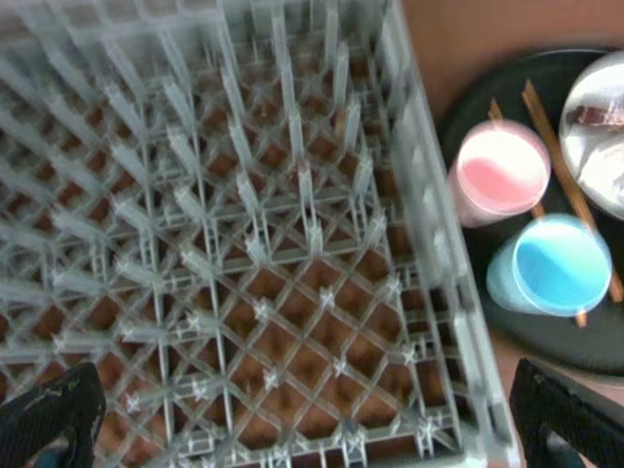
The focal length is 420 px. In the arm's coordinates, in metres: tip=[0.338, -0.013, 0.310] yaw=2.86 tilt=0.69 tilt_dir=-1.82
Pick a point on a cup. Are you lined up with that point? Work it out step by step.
Cup: pixel (550, 267)
Spot straight below the gripper: (316, 348)
Offset right in the picture ~ 0.213 m
Offset up in the picture ~ 0.075 m
Picture right, in the arm's axes = (cos(yaw), sin(yaw)) = (cos(2.86), sin(2.86)) = (-0.961, 0.278)
Picture up, in the arm's axes = (-sin(yaw), cos(yaw)) = (-0.278, -0.961)
Move = offset right * picture right + offset up * picture up = 0.213 * (-0.961, 0.278) + 0.075 * (-0.278, -0.961) = (-0.226, -0.013) m
New position = tip + move = (0.338, -0.013) + (-0.226, -0.013) = (0.112, -0.026) m
Distance to move = sqrt((-0.226)**2 + (-0.013)**2) = 0.226 m
Lined up (within 0.02 m)? 0.226 >= 0.02, so no
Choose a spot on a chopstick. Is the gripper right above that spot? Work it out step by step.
Chopstick: pixel (567, 182)
Spot straight below the gripper: (316, 348)
Offset right in the picture ~ 0.261 m
Offset up in the picture ~ 0.170 m
Picture right, in the arm's axes = (cos(yaw), sin(yaw)) = (cos(2.86), sin(2.86)) = (-0.961, 0.278)
Picture up, in the arm's axes = (-sin(yaw), cos(yaw)) = (-0.278, -0.961)
Move = offset right * picture right + offset up * picture up = 0.261 * (-0.961, 0.278) + 0.170 * (-0.278, -0.961) = (-0.298, -0.091) m
New position = tip + move = (0.338, -0.013) + (-0.298, -0.091) = (0.040, -0.104) m
Distance to move = sqrt((-0.298)**2 + (-0.091)**2) = 0.312 m
Lined up (within 0.02 m)? 0.312 >= 0.02, so no
